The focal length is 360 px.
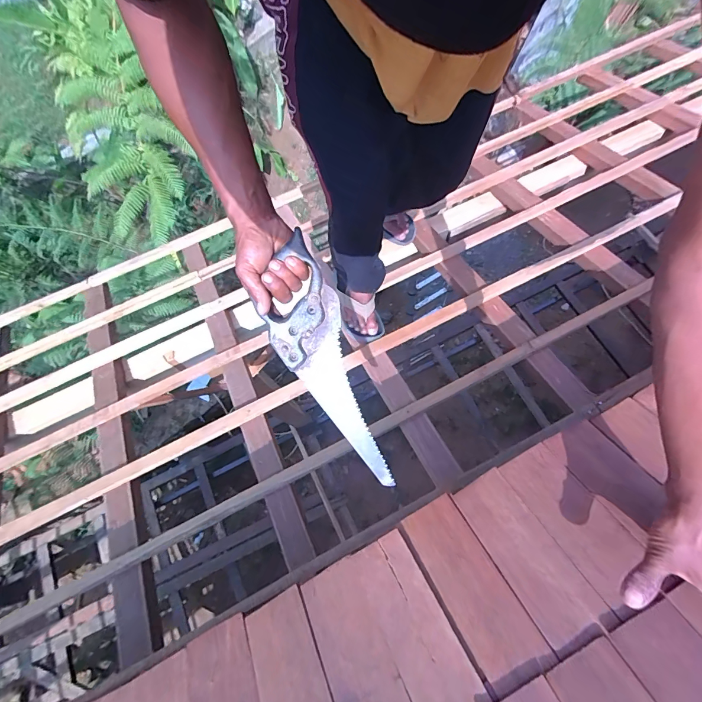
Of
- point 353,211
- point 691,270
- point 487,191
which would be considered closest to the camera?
point 691,270

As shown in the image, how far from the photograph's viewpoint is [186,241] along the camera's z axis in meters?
1.390

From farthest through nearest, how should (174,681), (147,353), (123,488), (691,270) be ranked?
(147,353), (123,488), (174,681), (691,270)

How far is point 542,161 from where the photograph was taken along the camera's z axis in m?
1.418

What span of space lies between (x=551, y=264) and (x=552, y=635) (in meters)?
0.977

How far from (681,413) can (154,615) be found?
40.20 inches

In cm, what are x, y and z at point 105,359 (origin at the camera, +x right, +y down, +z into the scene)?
(-80.2, 2.6, 117.0)

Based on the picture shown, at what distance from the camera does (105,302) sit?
4.145ft

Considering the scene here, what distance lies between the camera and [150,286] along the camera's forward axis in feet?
8.065

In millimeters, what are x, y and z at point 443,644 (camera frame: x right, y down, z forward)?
(107, 341, 418)

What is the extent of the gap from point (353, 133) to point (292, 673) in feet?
2.427

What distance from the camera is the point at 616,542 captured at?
43.5cm

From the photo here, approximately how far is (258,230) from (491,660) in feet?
1.864

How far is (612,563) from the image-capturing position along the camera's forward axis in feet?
1.387

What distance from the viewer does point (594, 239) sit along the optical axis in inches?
43.71

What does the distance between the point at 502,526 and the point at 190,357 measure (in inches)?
43.07

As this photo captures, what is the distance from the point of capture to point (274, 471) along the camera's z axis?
2.912ft

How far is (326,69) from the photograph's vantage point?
1.605ft

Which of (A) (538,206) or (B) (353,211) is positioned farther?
(A) (538,206)

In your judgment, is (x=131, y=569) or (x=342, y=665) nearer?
(x=342, y=665)

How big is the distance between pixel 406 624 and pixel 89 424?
101.3 centimetres

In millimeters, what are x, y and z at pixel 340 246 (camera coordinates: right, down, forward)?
(-20, -201, 680)

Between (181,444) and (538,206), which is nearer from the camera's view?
(181,444)
